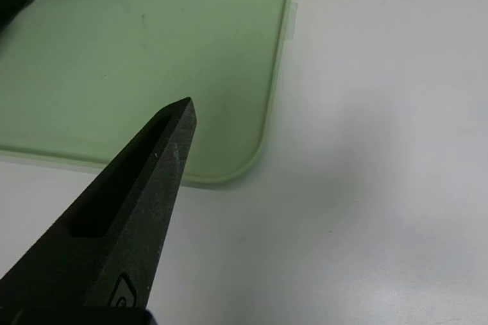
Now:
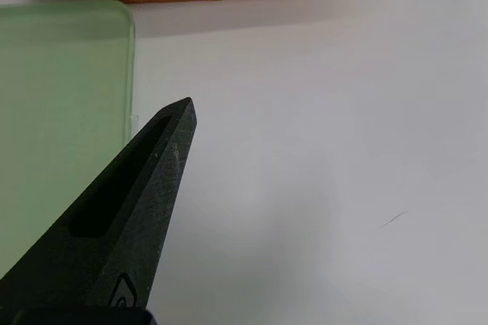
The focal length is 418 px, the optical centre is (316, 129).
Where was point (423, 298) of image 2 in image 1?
out of view
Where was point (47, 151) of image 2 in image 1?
[199, 24]
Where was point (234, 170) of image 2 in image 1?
[393, 93]
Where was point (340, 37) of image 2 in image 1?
out of view
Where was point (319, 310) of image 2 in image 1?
[459, 275]
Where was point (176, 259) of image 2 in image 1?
[315, 176]
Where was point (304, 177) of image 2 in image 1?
[473, 122]
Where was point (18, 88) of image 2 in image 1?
out of view
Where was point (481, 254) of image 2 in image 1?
out of view
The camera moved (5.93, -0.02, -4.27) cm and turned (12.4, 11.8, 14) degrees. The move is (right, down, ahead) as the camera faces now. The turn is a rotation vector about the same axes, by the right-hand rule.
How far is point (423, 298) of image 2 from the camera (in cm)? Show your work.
In image 1: out of view, so can't triangulate
Depth ≈ 29.4 cm
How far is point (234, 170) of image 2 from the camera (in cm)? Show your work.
In image 1: (393, 93)
Lens distortion: small
With the camera's turn undone = (393, 93) rotated by (-12.4, -11.8, -14) degrees = (307, 176)
Parallax in x = 307 - 234 = 73 px
Pixels from centre = 307 - 316 = -9 px
Depth = (focal length * move right - pixels from centre * move ahead) / parallax = (418 * 5.93 - (-9) * (-4.27)) / 73 = (2478.74 - 38.43) / 73 = 2440.31 / 73 = 33.4 cm
